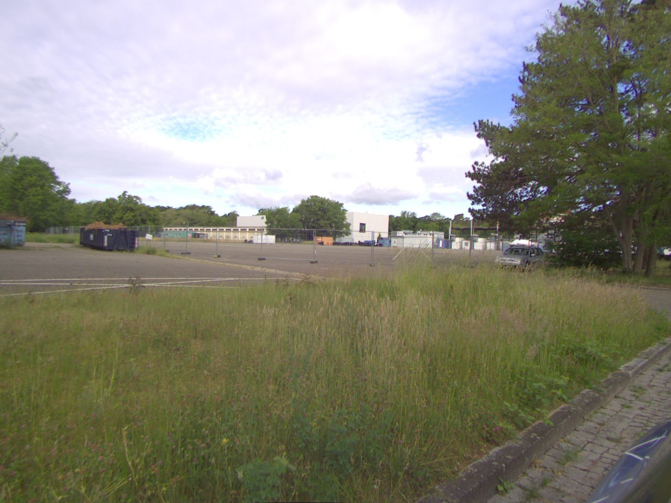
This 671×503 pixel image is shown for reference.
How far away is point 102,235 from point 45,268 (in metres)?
17.5

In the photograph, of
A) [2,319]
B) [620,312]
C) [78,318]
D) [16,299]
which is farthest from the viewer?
[620,312]

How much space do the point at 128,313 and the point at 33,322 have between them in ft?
3.46

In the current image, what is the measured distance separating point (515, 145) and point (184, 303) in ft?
76.6

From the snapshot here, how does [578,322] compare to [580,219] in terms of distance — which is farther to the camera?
[580,219]

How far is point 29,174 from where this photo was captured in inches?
2450

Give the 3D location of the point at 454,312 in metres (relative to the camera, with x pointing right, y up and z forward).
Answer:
(1.76, -0.87, 6.38)

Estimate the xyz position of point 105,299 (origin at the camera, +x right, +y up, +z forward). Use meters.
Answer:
(-3.45, -0.69, 6.00)

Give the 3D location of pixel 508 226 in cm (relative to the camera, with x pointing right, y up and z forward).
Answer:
(1206, 170, 3023)

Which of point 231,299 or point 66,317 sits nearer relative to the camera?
point 66,317

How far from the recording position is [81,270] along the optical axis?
12.2 meters

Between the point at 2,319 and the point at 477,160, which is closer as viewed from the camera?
the point at 2,319

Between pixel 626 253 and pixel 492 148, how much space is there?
8596 millimetres

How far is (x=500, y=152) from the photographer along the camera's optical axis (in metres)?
24.3

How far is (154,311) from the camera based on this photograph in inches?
216

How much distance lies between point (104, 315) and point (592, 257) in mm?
23497

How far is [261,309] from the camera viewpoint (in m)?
6.31

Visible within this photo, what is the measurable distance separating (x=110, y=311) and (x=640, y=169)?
2061cm

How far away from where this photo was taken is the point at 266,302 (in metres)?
6.65

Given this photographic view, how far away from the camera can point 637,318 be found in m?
7.51

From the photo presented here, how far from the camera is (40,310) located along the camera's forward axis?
5.32 metres

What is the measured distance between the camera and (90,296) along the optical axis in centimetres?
584

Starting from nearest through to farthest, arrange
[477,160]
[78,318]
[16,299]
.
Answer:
[78,318]
[16,299]
[477,160]
